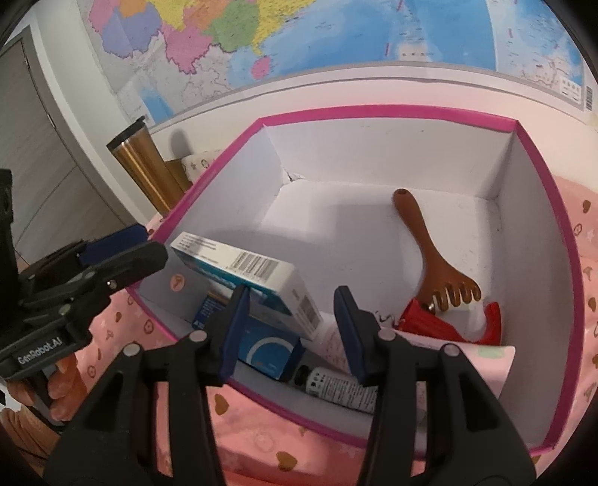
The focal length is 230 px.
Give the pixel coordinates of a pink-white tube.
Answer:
(482,359)

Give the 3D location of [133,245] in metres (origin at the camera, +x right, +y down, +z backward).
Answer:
(-0.119, 0.008, -0.145)

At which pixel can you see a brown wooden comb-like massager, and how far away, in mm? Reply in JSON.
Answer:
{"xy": [430, 254], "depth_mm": 176}

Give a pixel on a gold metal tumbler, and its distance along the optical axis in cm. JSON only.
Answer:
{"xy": [146, 168], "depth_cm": 34.2}

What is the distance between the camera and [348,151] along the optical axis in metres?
0.242

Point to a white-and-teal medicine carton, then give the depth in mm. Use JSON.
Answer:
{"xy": [258, 277], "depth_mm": 114}

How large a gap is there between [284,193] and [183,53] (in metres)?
0.294

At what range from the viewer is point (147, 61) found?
0.288 meters

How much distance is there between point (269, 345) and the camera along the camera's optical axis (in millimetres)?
163

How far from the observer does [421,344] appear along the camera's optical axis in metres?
0.108

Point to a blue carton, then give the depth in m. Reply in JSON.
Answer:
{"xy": [269, 348], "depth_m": 0.161}

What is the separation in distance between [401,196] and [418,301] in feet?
0.371

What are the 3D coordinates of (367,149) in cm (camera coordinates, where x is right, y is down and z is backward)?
(8.3, -9.2, -22.8)

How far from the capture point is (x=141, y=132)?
12.03 inches

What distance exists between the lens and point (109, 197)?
103.0 centimetres

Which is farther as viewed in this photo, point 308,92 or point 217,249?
point 308,92

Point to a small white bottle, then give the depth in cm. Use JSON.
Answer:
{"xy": [340, 385], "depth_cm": 13.1}

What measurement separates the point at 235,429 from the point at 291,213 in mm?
244

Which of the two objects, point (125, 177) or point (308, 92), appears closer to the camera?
point (308, 92)

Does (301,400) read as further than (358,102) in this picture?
No

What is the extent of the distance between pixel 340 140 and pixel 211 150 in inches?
11.66

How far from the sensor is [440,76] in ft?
0.486

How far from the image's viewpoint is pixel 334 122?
219 millimetres
